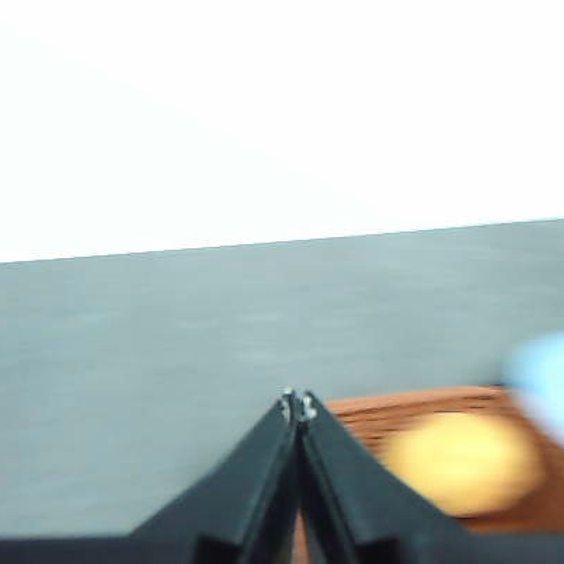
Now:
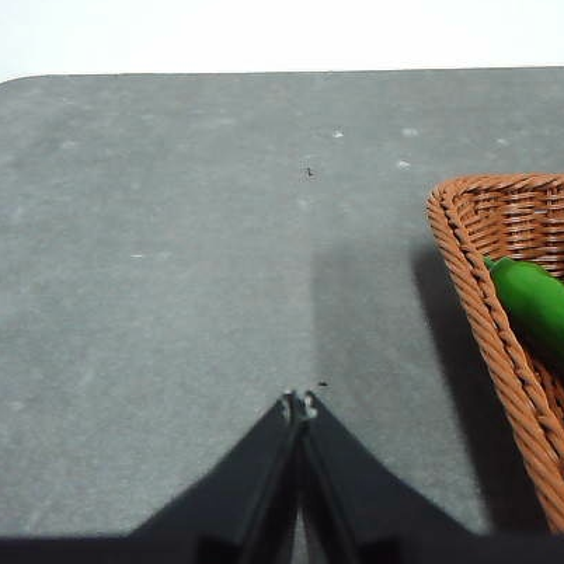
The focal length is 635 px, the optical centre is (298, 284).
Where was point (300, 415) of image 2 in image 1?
on the gripper
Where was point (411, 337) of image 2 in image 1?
hidden
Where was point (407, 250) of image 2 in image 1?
hidden
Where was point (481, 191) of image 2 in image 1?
hidden
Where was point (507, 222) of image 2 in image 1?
hidden
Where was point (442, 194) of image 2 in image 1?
hidden
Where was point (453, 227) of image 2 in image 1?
hidden
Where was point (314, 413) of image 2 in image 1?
on the gripper
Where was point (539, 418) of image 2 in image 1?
out of view
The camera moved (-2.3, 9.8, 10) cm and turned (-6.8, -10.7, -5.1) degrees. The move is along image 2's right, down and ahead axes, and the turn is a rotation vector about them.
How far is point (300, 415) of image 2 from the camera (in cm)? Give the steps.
In image 1: it moves with the camera, so can't triangulate
Depth ≈ 11.7 cm
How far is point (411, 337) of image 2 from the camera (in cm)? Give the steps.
In image 1: hidden, so can't triangulate
Depth ≈ 33.1 cm
